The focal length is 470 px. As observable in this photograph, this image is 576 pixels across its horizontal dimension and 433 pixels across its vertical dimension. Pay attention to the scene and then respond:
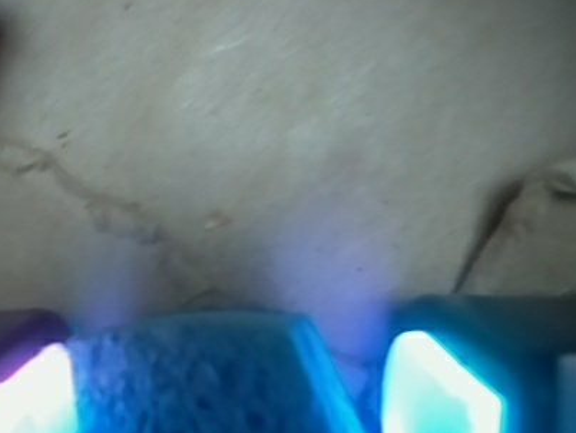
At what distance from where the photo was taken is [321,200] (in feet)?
0.20

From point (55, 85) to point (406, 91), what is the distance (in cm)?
4.4

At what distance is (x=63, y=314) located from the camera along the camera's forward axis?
0.184 ft

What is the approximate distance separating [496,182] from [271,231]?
0.03 m

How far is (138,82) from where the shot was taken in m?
0.06

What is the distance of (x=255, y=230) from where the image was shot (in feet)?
0.20

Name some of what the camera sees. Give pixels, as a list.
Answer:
- blue sponge (195, 416)

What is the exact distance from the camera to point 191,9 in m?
0.06

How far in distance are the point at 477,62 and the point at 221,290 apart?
4.4 cm

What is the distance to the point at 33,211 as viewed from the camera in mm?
55

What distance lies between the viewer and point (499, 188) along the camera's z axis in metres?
0.06

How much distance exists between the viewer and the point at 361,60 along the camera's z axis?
60 millimetres

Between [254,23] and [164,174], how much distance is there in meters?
0.02

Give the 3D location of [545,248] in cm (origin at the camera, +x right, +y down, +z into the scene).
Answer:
(3.3, 0.4, 6.4)

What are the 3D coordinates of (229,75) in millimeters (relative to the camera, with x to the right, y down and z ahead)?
(-7, -18, 58)
